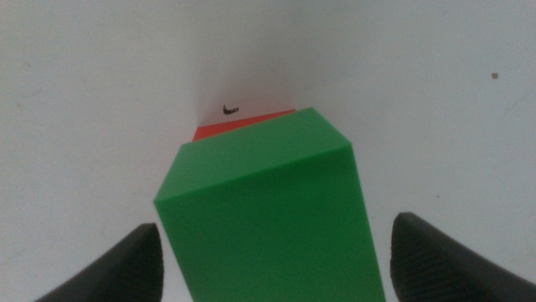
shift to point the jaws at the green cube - left: 0.6 centimeters, up: 1.8 centimeters
